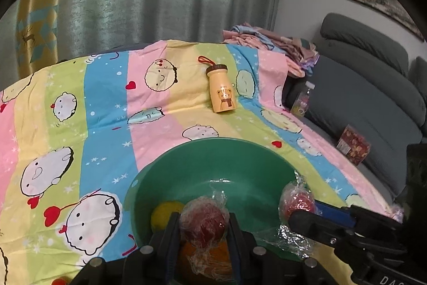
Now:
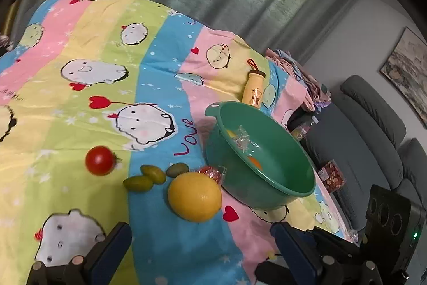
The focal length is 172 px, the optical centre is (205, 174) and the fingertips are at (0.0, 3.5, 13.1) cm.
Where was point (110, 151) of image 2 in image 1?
[65, 280]
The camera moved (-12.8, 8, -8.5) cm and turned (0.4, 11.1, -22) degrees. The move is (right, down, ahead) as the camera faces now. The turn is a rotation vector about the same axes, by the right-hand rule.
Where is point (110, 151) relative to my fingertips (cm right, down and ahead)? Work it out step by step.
In image 1: (65, 280)
Lens distortion: too large to triangulate
Estimated depth ≈ 16.5 cm
Right of the camera ≈ -10.3 cm
Down from the camera ≈ -2.4 cm
Offset = (right, down, depth) − fingertips = (-10.3, -2.4, 16.5) − (0.0, 3.5, 13.1) = (-10.3, -5.9, 3.4) cm
Between the fingers? no
